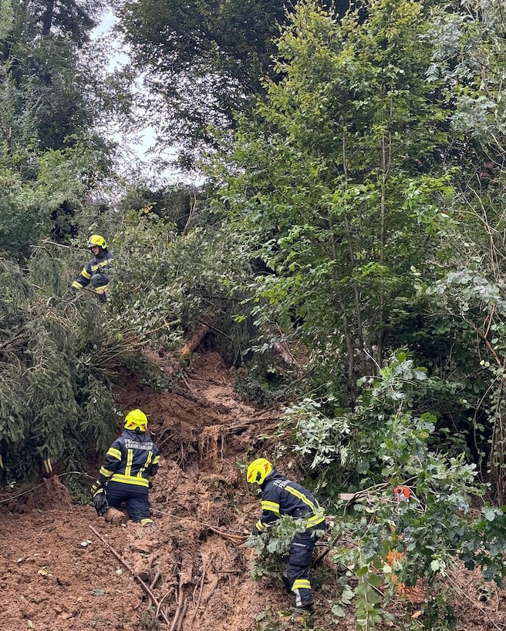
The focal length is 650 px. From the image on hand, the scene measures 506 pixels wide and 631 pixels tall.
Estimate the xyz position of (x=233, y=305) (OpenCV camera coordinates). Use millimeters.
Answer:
(-345, -174, 11381)

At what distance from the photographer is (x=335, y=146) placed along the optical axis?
8.13 meters

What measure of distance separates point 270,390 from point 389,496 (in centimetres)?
465

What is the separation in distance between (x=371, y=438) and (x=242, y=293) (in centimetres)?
489

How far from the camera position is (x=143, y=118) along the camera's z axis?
56.4ft

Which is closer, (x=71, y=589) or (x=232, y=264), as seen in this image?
(x=71, y=589)

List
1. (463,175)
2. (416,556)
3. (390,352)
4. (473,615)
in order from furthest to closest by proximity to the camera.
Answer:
1. (463,175)
2. (390,352)
3. (473,615)
4. (416,556)

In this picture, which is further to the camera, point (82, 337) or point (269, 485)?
point (82, 337)

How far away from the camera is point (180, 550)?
6267 mm

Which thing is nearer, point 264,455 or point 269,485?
point 269,485

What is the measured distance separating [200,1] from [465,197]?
11.3 metres

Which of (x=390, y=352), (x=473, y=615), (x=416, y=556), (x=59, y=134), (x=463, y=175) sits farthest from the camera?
(x=59, y=134)

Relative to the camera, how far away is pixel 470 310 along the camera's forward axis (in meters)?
7.45

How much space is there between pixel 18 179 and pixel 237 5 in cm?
875

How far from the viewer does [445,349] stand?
25.5 feet

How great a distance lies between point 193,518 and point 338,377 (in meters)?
2.43

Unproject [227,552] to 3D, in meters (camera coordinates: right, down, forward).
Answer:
(-0.25, 2.36, 6.46)

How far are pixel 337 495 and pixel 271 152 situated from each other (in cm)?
410

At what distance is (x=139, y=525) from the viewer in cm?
653

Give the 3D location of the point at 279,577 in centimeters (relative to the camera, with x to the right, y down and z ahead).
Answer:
(24, 234, 579)

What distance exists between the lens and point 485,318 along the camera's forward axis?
700cm

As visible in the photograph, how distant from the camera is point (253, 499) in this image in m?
7.55

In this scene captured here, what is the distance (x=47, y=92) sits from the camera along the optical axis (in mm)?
16167
